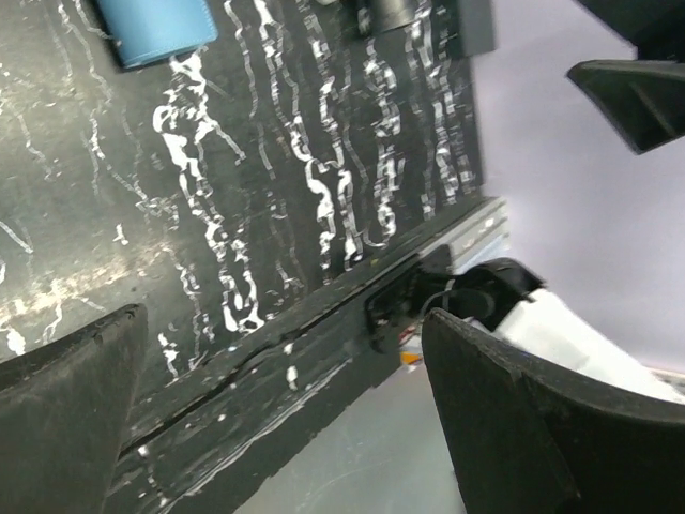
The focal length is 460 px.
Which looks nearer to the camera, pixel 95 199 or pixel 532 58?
pixel 95 199

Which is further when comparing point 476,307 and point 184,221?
point 476,307

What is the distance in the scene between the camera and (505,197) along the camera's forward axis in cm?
82.2

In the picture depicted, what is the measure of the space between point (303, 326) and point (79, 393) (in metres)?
0.401

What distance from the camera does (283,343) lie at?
47.4cm

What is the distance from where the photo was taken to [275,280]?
455 millimetres

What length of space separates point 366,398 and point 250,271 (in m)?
0.250

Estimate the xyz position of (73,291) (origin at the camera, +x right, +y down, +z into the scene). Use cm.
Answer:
(-19.1, 2.5, 30.9)

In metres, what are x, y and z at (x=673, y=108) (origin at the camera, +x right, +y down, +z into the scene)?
(0.216, -0.097, 0.327)

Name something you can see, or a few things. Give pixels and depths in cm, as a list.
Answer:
- card holder (155, 27): 31.0 cm

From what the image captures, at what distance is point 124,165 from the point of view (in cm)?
33.1

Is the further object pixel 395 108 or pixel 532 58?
pixel 532 58

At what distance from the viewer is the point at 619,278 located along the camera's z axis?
76.5 cm

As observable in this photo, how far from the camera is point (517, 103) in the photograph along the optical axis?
29.43 inches

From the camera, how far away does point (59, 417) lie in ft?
0.285

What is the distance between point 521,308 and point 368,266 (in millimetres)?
173

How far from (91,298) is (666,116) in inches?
16.38

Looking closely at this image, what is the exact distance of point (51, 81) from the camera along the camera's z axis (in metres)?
0.289
